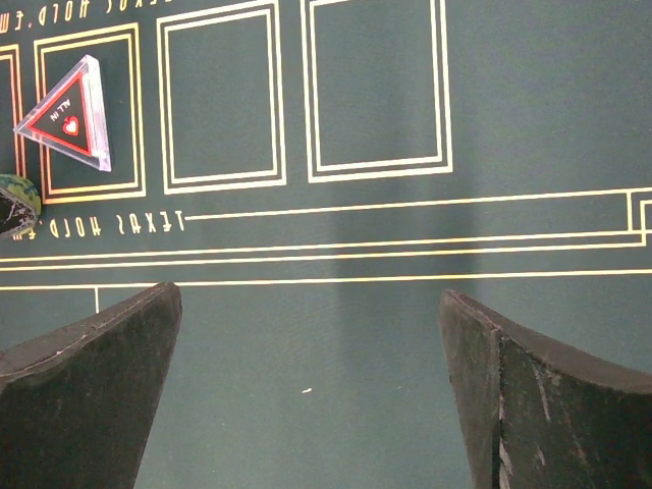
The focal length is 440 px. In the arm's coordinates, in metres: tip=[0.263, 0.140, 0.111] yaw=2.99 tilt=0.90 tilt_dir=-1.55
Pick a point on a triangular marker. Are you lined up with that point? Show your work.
Triangular marker: pixel (63, 124)
Where the gripper would land if it went straight down: (353, 275)
Gap right in the picture ~ -0.180 m
Gap up in the picture ~ 0.093 m
Picture right, in the arm's axes = (cos(yaw), sin(yaw)) = (cos(2.99), sin(2.99)) = (-0.989, 0.151)
Picture up, in the arm's axes = (-sin(yaw), cos(yaw)) = (-0.151, -0.989)
Move = gap right * picture right + gap up * picture up = -0.180 * (-0.989, 0.151) + 0.093 * (-0.151, -0.989) = (0.164, -0.119) m
Goal = tip + move = (0.263, 0.140) + (0.164, -0.119) = (0.427, 0.021) m
Length of the move = sqrt(0.164**2 + (-0.119)**2) = 0.203 m
Lined up (within 0.02 m)? 0.203 >= 0.02, so no
